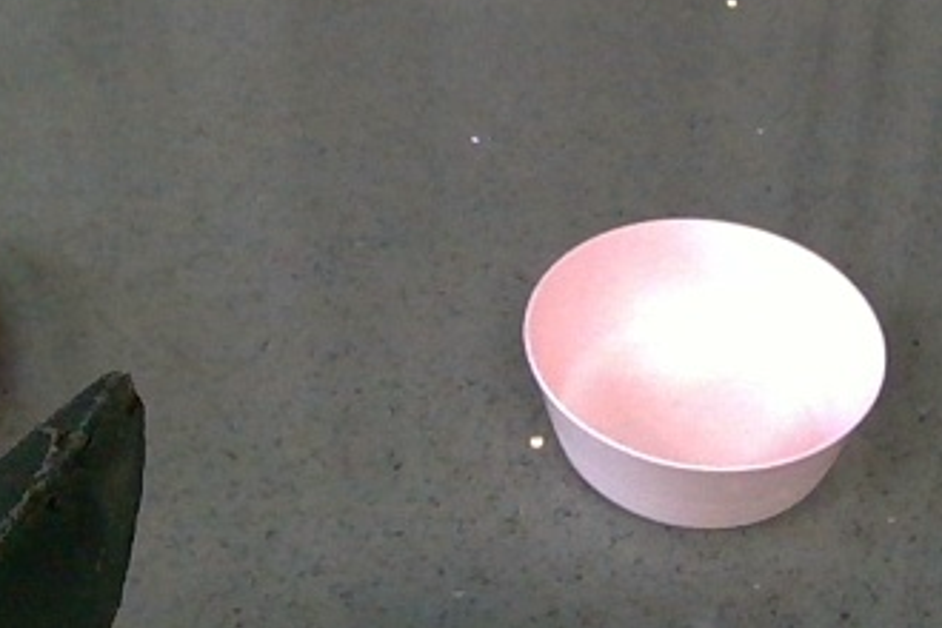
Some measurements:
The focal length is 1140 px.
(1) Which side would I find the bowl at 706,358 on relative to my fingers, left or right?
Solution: right
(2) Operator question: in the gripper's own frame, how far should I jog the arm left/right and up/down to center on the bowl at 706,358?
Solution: right by 6.2 cm, then down by 21.8 cm
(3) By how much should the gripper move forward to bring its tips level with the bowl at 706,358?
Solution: 26.2 cm
